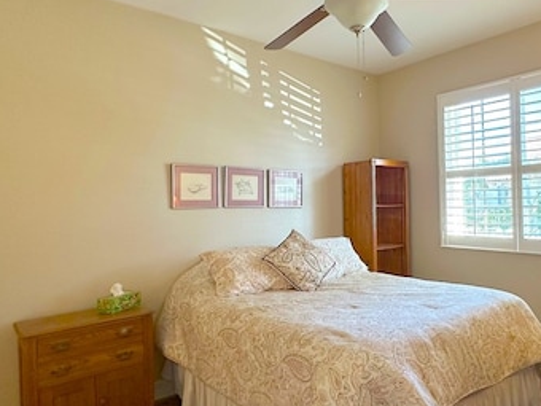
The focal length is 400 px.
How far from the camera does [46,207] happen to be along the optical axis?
9.11 feet

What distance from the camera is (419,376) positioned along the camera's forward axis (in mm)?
1571

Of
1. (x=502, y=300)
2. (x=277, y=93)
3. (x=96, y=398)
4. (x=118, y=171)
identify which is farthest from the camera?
(x=277, y=93)

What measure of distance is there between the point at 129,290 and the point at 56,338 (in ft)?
1.99

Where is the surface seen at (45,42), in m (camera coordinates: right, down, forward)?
(-1.34, -1.00, 2.80)

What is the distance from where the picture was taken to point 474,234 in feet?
11.1

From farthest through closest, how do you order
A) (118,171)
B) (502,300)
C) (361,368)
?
(118,171)
(502,300)
(361,368)

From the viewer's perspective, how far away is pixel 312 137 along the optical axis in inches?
153

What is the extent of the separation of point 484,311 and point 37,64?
3.00 meters

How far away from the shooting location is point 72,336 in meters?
2.48

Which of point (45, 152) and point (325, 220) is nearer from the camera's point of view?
point (45, 152)

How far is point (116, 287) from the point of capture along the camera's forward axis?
2757 mm

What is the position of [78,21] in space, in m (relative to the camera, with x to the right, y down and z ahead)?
(-1.19, -1.18, 2.89)

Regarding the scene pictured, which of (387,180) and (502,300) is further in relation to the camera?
(387,180)

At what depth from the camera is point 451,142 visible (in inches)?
141

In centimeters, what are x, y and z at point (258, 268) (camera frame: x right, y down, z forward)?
(-5, 46, 293)

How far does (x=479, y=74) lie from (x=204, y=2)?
7.61 ft

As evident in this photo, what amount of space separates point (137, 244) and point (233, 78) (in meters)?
1.51

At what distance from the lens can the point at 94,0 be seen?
2.95 m

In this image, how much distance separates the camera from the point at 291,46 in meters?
3.69

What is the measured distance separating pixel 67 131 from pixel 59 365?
1.40 m

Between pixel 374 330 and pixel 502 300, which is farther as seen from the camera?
pixel 502 300
